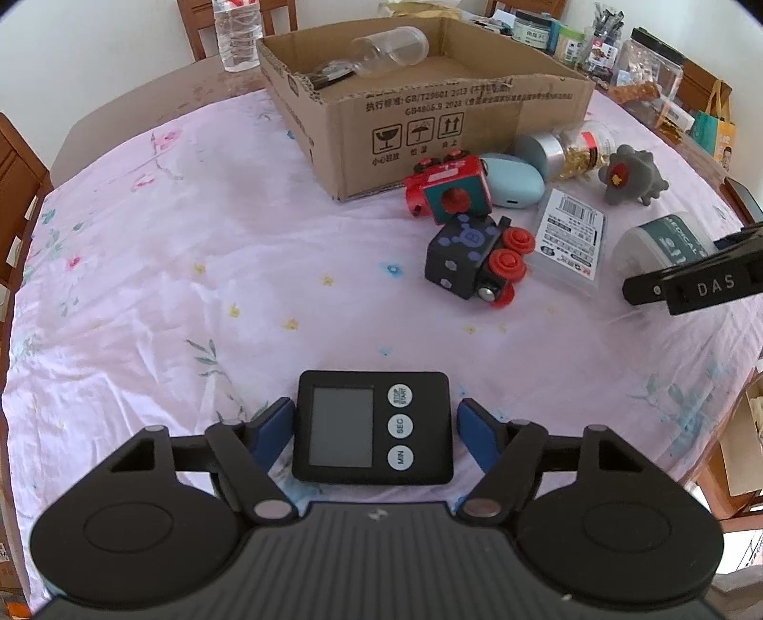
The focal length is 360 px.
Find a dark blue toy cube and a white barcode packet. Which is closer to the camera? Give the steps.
Dark blue toy cube: at (457, 253), depth ~ 17.3 cm
White barcode packet: at (571, 229), depth ~ 20.9 cm
Compare the depths: 17.3 < 20.9
Closer: dark blue toy cube
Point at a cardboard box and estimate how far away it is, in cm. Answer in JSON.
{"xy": [480, 89], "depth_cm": 19.0}
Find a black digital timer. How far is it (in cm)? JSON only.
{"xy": [361, 427], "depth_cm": 14.5}
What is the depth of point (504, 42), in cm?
28.2
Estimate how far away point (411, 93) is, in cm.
17.5
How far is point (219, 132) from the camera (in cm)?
28.4
